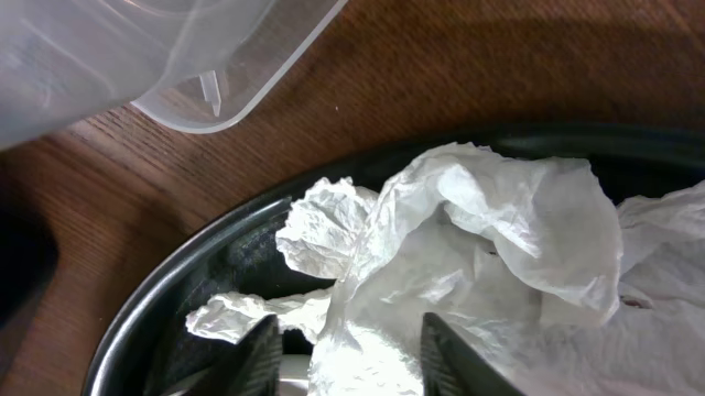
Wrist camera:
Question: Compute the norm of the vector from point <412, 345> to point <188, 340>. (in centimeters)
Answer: 10.0

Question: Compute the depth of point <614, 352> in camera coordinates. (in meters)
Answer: 0.094

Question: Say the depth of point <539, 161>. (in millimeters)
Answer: 93

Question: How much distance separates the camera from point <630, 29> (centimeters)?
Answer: 10.3

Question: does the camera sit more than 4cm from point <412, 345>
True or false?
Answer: True.

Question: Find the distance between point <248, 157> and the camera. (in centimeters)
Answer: 12.3

